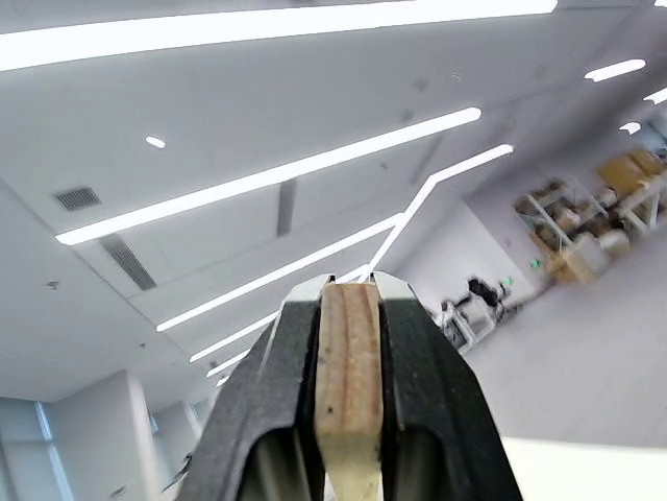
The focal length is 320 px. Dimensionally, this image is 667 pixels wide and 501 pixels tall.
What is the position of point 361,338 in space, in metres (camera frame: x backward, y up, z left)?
(-0.068, -0.016, -0.003)

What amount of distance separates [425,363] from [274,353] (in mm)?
30

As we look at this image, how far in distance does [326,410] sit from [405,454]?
1.6cm

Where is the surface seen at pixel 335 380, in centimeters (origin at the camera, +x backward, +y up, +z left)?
(-6.3, -2.3, 0.2)

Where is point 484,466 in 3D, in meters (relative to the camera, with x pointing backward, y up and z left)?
(-0.049, -0.031, -0.021)

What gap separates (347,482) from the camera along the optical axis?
0.068 m

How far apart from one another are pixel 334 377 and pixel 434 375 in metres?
0.019

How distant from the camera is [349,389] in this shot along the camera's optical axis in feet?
0.203

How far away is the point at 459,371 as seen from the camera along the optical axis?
2.37 inches

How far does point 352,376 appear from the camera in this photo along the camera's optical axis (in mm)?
63

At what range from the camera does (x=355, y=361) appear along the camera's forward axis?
0.065m

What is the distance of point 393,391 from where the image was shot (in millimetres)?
57

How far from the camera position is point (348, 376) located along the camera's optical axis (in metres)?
0.063

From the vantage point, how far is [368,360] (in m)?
0.065

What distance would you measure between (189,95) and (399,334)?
6.428 feet

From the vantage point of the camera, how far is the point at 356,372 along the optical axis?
6.4cm
